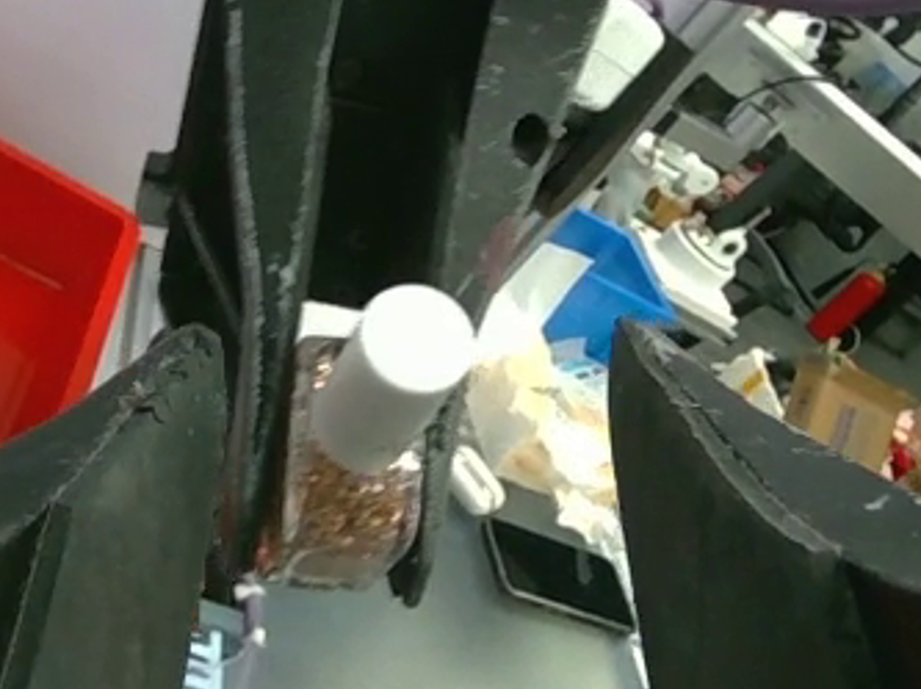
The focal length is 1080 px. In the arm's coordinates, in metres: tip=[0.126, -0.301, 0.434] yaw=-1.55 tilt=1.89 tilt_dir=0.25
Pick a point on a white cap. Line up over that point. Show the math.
White cap: at (410, 355)
Going straight down, the gripper lands at: (411, 345)
Offset right in the picture ≈ -0.002 m
Offset up in the picture ≈ -0.006 m
Picture right, in the arm's axes = (cos(yaw), sin(yaw)) = (cos(-1.55), sin(-1.55)) = (0.021, -1.000)
Picture up, in the arm's axes = (-sin(yaw), cos(yaw)) = (1.000, 0.021)
Move = offset right × picture right + offset up × picture up = -0.002 × (0.021, -1.000) + (-0.006) × (1.000, 0.021) = (-0.006, 0.002) m
New position = tip + move = (0.126, -0.301) + (-0.006, 0.002) = (0.120, -0.299) m
Length of the move = √((-0.006)² + 0.002²) = 0.006 m
Lined up before moving (within 0.02 m)? 0.006 < 0.02, so yes
